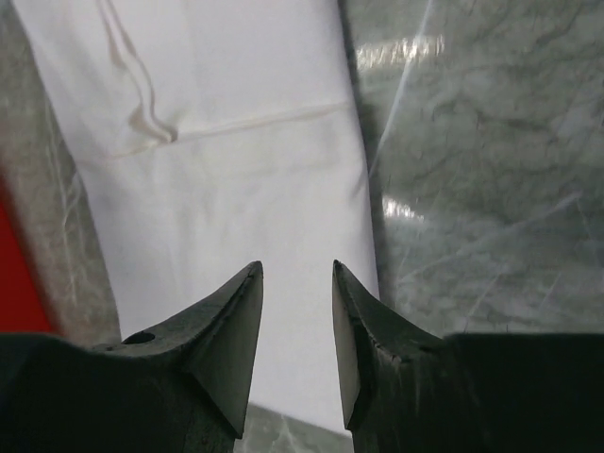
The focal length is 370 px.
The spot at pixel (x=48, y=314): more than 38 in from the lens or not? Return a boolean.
false
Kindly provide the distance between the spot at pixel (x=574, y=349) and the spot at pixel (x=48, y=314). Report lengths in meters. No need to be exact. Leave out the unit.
0.58
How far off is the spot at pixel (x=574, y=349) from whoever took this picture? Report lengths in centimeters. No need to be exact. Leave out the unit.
3
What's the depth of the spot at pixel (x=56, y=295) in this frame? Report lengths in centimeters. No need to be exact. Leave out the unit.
44
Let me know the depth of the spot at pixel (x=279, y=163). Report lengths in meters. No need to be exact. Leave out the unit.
0.21
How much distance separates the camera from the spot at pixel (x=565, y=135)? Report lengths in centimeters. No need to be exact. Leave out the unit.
14
